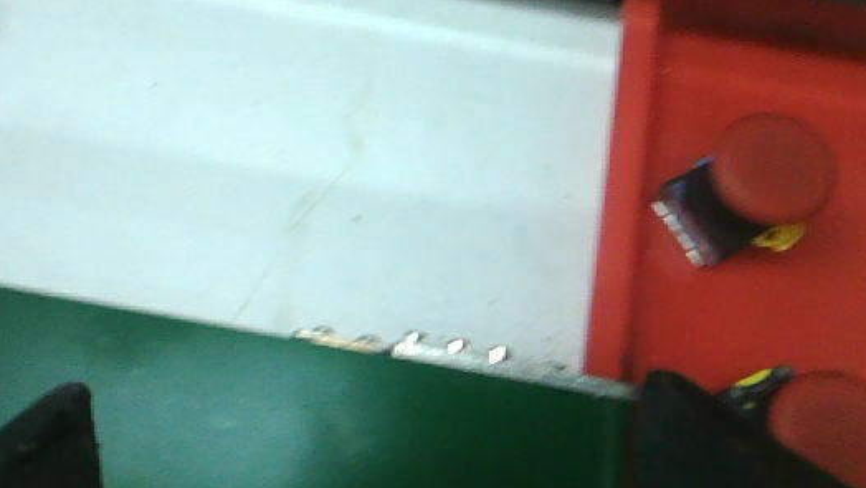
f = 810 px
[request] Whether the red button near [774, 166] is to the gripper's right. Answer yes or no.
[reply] yes
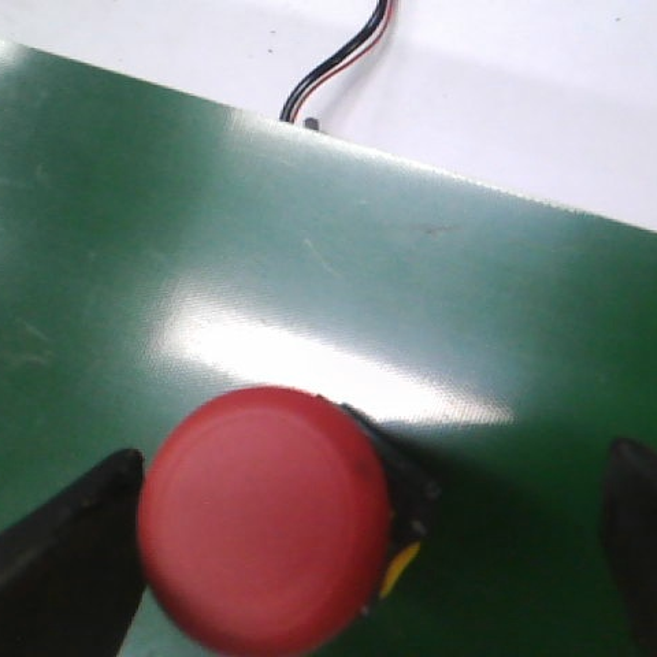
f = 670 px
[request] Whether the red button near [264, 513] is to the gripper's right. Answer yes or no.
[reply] no
